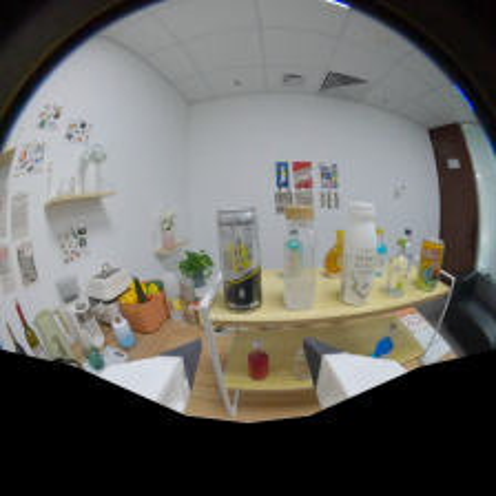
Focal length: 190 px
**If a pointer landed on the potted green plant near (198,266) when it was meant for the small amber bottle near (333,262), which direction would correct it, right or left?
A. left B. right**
B

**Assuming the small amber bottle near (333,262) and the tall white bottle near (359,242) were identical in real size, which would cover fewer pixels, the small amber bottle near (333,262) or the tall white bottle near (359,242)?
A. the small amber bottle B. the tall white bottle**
A

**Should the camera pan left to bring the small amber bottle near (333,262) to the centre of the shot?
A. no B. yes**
A

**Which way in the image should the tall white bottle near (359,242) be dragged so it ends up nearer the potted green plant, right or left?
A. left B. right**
A

